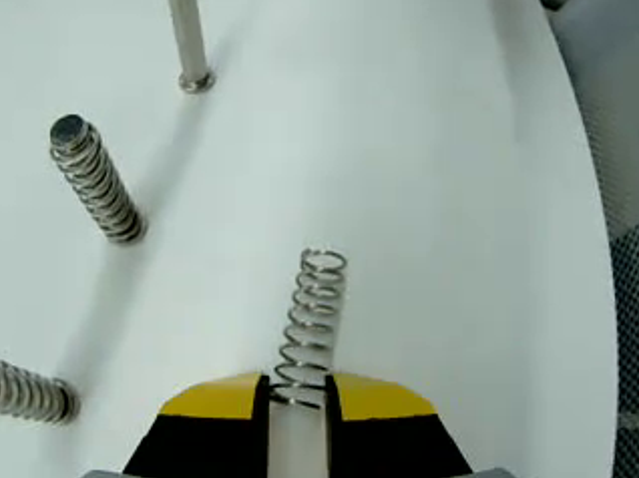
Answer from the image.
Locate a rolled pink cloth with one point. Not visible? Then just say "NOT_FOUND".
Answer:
NOT_FOUND
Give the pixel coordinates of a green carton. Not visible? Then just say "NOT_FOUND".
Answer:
NOT_FOUND
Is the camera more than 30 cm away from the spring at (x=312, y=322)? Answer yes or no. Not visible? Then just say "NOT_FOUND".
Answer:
no
